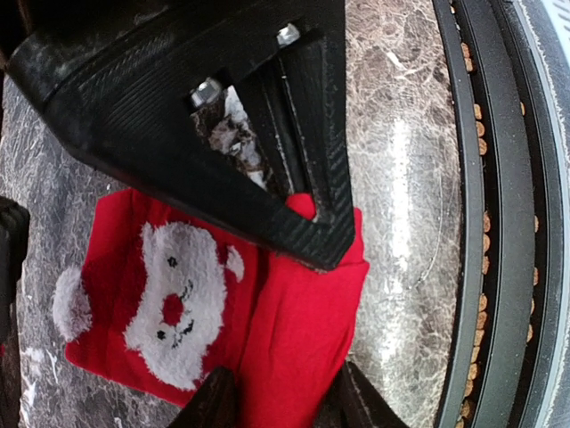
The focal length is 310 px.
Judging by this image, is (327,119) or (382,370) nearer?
(327,119)

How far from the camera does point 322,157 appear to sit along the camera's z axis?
0.074 metres

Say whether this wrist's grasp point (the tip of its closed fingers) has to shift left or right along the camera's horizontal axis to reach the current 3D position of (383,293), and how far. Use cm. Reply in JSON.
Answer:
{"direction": "right", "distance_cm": 3.6}

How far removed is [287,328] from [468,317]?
0.073 m

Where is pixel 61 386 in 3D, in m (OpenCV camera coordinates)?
(-0.110, 0.087, 0.111)

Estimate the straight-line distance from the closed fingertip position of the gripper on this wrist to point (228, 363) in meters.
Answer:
0.022

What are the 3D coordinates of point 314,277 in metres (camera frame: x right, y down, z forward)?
(0.011, 0.018, 0.089)

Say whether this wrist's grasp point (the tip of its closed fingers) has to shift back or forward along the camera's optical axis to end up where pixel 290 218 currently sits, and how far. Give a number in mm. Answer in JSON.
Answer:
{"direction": "back", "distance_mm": 20}

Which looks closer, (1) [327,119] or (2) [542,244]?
(1) [327,119]

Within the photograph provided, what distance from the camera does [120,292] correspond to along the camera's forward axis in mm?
111

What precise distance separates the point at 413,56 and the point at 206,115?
97 millimetres

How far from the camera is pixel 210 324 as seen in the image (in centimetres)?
10.4

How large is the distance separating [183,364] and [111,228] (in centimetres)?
6.1

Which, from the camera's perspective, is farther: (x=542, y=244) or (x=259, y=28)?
(x=542, y=244)

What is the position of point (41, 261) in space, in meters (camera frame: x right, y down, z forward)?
(-0.119, 0.023, 0.122)

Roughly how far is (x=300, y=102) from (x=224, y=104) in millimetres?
64

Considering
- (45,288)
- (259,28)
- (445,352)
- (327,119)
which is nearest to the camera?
(259,28)

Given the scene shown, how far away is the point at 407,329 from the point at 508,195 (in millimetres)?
71

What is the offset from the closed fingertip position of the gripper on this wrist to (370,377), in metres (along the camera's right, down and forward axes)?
(0.033, 0.009, 0.010)

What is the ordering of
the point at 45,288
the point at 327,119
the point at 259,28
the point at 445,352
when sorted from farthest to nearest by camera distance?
the point at 45,288
the point at 445,352
the point at 327,119
the point at 259,28

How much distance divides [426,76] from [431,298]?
94 mm

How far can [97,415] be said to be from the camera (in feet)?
0.353

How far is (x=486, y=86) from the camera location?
0.111 meters

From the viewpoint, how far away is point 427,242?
0.347 feet

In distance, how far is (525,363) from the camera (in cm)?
9.3

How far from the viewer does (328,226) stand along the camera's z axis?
8.1cm

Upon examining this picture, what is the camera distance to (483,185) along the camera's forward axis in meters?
0.108
